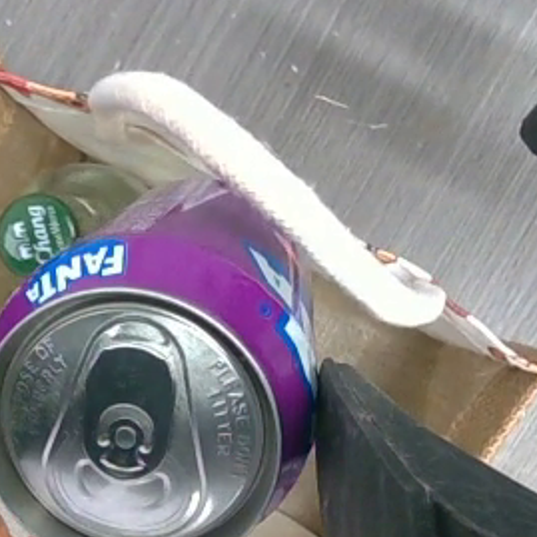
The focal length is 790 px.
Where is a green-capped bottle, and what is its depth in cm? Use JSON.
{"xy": [72, 198], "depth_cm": 24.9}
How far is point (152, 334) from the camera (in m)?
0.126
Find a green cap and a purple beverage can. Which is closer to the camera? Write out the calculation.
Green cap: pixel (38, 224), depth ≈ 24.0 cm
Purple beverage can: pixel (148, 392), depth ≈ 12.8 cm
Comparison: 12.8 < 24.0
Answer: purple beverage can
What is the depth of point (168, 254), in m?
0.132
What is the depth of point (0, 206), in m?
0.297
